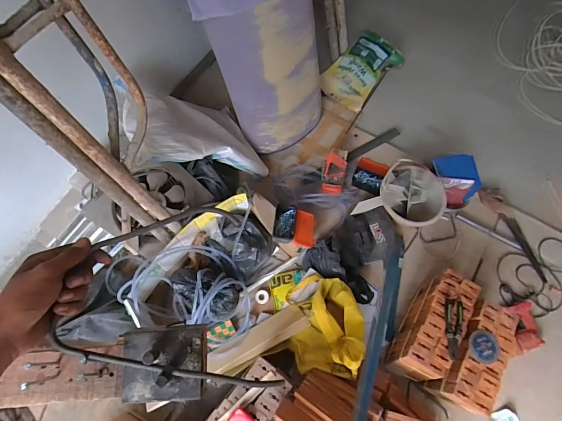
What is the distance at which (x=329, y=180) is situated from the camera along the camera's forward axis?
56.45 inches

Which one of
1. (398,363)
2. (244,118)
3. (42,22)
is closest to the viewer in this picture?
(42,22)

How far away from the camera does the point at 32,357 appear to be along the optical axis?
1.363 feet

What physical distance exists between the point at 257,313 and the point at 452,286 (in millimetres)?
704

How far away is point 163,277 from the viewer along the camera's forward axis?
4.091 feet

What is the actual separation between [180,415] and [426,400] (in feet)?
2.884

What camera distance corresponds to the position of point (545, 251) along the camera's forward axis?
1454 millimetres

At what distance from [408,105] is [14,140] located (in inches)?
72.29

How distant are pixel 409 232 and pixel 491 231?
1.228 feet

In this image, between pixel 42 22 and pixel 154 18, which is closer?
pixel 42 22

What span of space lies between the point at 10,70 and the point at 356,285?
1.183 meters

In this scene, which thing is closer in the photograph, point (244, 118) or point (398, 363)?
point (398, 363)

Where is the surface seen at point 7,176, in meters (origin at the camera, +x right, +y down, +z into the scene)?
(-0.897, -0.113, 1.143)

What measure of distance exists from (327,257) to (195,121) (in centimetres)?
73.0

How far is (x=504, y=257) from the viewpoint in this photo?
1.440m

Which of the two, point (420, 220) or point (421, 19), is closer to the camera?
point (420, 220)

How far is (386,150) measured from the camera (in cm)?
159.0

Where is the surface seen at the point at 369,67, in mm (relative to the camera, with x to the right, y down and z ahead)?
(416, -671, 1631)

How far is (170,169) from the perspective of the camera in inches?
53.94

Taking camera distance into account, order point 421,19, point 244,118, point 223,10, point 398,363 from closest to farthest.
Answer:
point 223,10 < point 398,363 < point 244,118 < point 421,19

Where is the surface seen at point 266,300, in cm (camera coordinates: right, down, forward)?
(-5.5, 35.1, 135.2)

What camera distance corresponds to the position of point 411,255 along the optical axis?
56.70 inches

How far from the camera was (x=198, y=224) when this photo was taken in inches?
49.36
